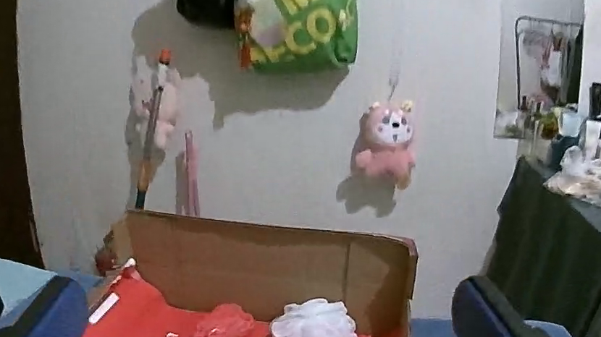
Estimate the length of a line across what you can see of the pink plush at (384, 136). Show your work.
True size ≈ 20.7 cm
Endpoints: (384, 104), (384, 176)
Apparent size = 176 - 104 = 72 px
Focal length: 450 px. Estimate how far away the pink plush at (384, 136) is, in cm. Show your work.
Depth = focal length × true size / apparent size = 450 × 20.7 / 72 = 129.4 cm
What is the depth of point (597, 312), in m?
0.629
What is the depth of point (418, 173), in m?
1.322
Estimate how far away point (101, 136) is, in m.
1.541
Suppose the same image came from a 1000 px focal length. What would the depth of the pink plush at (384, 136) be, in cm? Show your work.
Depth = focal length × true size / apparent size = 1000 × 20.7 / 72 = 287.5 cm
